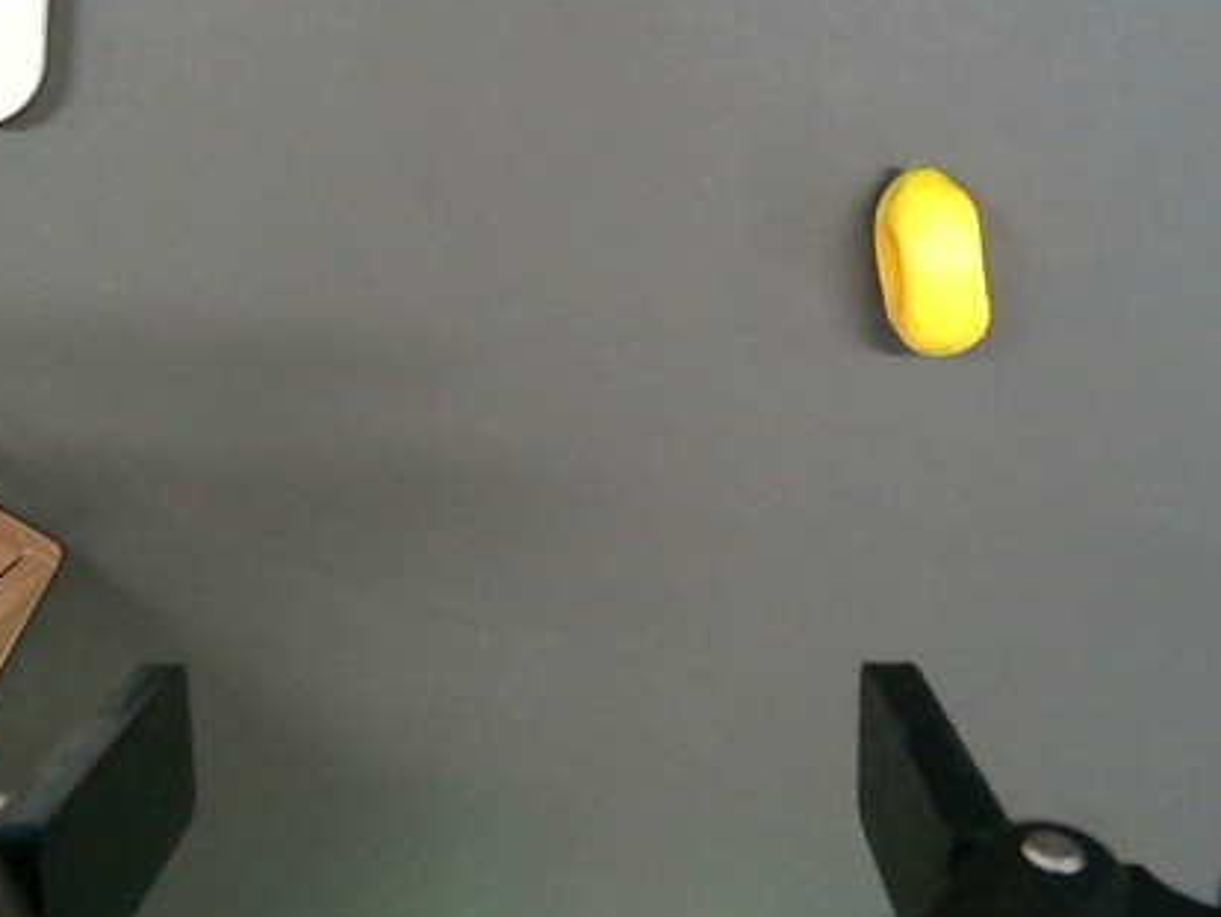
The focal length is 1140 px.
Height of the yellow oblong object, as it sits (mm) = 47
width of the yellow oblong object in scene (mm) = 46
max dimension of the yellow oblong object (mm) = 83
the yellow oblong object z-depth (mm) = 490
